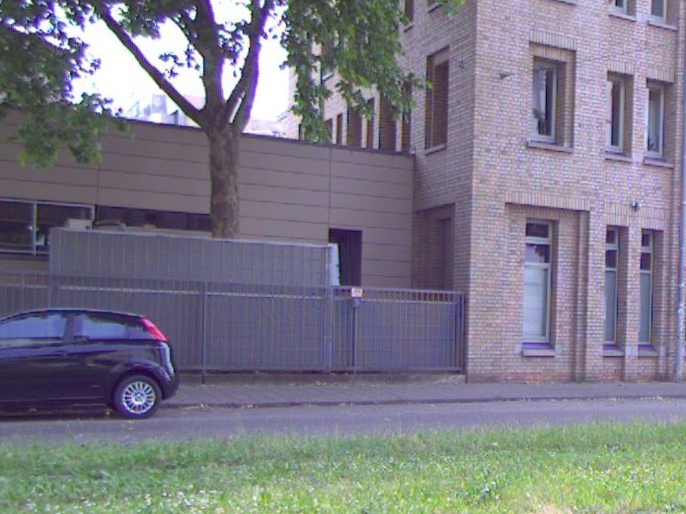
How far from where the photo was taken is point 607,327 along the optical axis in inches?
907

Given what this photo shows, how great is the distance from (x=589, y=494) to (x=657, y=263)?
17.0 m

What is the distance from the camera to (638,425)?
11.6m

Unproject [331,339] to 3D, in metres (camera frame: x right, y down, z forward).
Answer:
(-0.18, 1.64, 20.25)

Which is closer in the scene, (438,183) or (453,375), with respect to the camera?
(453,375)

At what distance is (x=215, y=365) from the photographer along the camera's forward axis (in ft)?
63.7

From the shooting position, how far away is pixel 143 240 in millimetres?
19151

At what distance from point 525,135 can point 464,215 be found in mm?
2301

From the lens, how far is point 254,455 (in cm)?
925

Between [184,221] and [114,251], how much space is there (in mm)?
3596

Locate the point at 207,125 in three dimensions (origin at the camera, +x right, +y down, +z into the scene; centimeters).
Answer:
(-250, -242, 2019)

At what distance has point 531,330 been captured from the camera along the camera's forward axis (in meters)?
22.3

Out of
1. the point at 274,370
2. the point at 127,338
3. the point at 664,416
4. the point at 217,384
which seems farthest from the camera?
the point at 274,370

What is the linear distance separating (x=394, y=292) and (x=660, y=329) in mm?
7108

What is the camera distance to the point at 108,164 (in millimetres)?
21935

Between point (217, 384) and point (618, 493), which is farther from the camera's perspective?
point (217, 384)

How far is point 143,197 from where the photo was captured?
871 inches

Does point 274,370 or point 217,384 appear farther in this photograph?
point 274,370

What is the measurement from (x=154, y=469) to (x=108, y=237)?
35.1ft

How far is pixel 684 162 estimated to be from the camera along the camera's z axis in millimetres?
23401

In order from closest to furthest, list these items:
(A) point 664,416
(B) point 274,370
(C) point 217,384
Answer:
(A) point 664,416 < (C) point 217,384 < (B) point 274,370

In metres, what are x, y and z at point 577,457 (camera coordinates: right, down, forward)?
(2.33, 1.92, 9.38)

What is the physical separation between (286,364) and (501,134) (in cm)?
676
